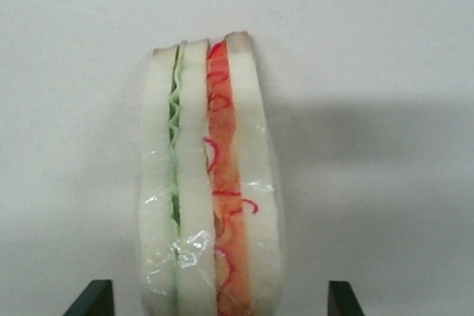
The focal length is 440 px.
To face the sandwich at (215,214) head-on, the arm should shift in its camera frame up.
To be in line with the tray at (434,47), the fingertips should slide 0.097 m to the right.
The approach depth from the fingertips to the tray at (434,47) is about 0.060 m.
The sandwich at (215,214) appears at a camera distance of 0.150 m.
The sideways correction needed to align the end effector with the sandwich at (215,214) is 0.002 m to the left.
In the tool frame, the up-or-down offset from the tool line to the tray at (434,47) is 0.094 m up.
